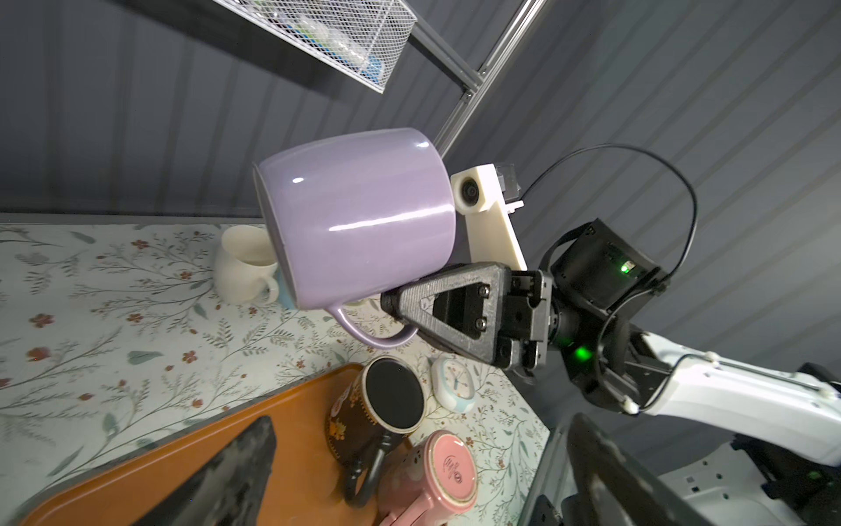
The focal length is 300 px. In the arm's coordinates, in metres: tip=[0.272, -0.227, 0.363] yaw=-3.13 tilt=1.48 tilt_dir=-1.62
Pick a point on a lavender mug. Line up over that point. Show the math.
Lavender mug: pixel (355, 196)
Going straight down, the gripper lands: below the picture
Error right in the picture ≈ -0.048 m
Error up in the picture ≈ 0.077 m
Picture right, in the arm's axes = (cos(yaw), sin(yaw)) = (cos(-3.13), sin(-3.13)) = (-1.000, -0.012)
Picture up, in the arm's axes = (-sin(yaw), cos(yaw)) = (0.012, -1.000)
Move = error right * picture right + error up * picture up = -0.048 * (-1.000, -0.012) + 0.077 * (0.012, -1.000) = (0.049, -0.076) m
Goal = tip + move = (0.272, -0.227) + (0.049, -0.076) = (0.321, -0.303) m
Length of the move = sqrt(0.049^2 + (-0.076)^2) = 0.090 m
Lined up to begin with (within 0.02 m)? 0.090 >= 0.02, so no
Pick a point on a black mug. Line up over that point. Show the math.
Black mug: pixel (378, 411)
Going straight down, the gripper lands: below the picture
Error right in the picture ≈ 0.089 m
Error up in the picture ≈ 0.162 m
Picture right, in the arm's axes = (cos(yaw), sin(yaw)) = (cos(-3.13), sin(-3.13)) = (-1.000, -0.012)
Picture up, in the arm's axes = (-sin(yaw), cos(yaw)) = (0.012, -1.000)
Move = error right * picture right + error up * picture up = 0.089 * (-1.000, -0.012) + 0.162 * (0.012, -1.000) = (-0.087, -0.163) m
Goal = tip + move = (0.272, -0.227) + (-0.087, -0.163) = (0.185, -0.390) m
Length of the move = sqrt((-0.087)^2 + (-0.163)^2) = 0.185 m
Lined up to begin with (within 0.02 m)? 0.185 >= 0.02, so no
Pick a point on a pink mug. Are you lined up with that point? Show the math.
Pink mug: pixel (427, 488)
Going straight down, the gripper lands: below the picture
Error right in the picture ≈ 0.165 m
Error up in the picture ≈ 0.103 m
Picture right, in the arm's axes = (cos(yaw), sin(yaw)) = (cos(-3.13), sin(-3.13)) = (-1.000, -0.012)
Picture up, in the arm's axes = (-sin(yaw), cos(yaw)) = (0.012, -1.000)
Move = error right * picture right + error up * picture up = 0.165 * (-1.000, -0.012) + 0.103 * (0.012, -1.000) = (-0.164, -0.105) m
Goal = tip + move = (0.272, -0.227) + (-0.164, -0.105) = (0.108, -0.332) m
Length of the move = sqrt((-0.164)^2 + (-0.105)^2) = 0.195 m
Lined up (within 0.02 m)? 0.195 >= 0.02, so no
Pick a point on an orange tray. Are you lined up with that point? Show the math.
Orange tray: pixel (115, 497)
Going straight down, the gripper lands: below the picture
Error right in the picture ≈ -0.118 m
Error up in the picture ≈ 0.072 m
Picture right, in the arm's axes = (cos(yaw), sin(yaw)) = (cos(-3.13), sin(-3.13)) = (-1.000, -0.012)
Picture up, in the arm's axes = (-sin(yaw), cos(yaw)) = (0.012, -1.000)
Move = error right * picture right + error up * picture up = -0.118 * (-1.000, -0.012) + 0.072 * (0.012, -1.000) = (0.119, -0.071) m
Goal = tip + move = (0.272, -0.227) + (0.119, -0.071) = (0.391, -0.298) m
Length of the move = sqrt(0.119^2 + (-0.071)^2) = 0.139 m
Lined up (within 0.02 m)? 0.139 >= 0.02, so no
